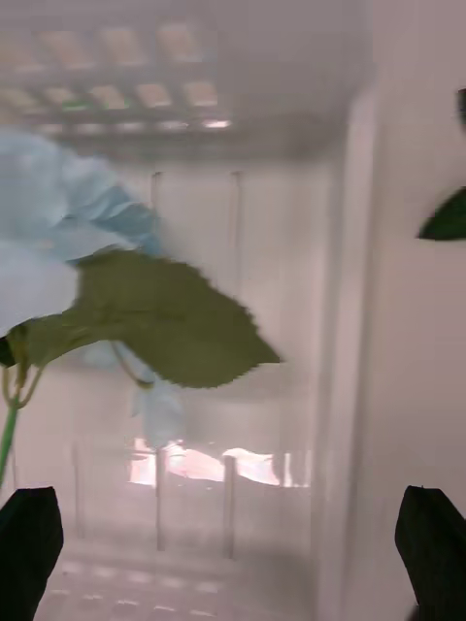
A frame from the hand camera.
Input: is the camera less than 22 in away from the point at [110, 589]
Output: Yep.
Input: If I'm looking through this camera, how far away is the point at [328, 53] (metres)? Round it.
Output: 0.22 m.
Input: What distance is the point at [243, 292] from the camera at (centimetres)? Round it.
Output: 23 cm.
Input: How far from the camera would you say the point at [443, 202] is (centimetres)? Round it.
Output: 22 cm.
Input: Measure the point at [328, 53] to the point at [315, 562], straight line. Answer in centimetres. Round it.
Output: 31 cm.
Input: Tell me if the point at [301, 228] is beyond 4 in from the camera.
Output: Yep.
